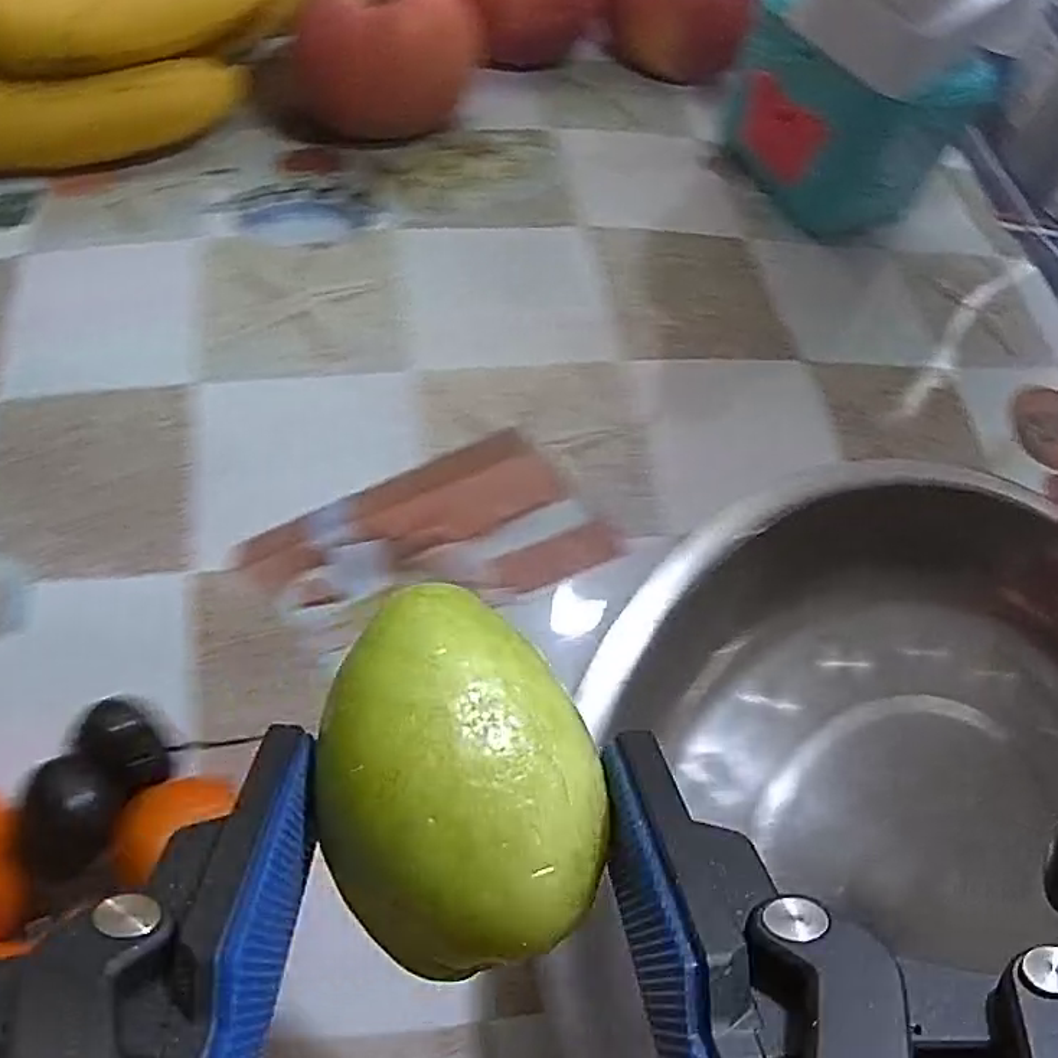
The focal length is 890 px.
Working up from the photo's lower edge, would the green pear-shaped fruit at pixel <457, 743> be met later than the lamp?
no
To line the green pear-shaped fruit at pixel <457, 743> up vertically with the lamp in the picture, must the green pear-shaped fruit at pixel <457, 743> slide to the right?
yes
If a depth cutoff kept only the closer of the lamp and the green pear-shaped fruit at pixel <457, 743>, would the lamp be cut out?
yes
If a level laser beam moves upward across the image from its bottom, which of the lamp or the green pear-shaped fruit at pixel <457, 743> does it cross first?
the green pear-shaped fruit
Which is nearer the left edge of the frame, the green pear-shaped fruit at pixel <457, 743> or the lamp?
the green pear-shaped fruit
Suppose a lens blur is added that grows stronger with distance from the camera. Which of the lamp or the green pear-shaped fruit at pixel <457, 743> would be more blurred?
the lamp
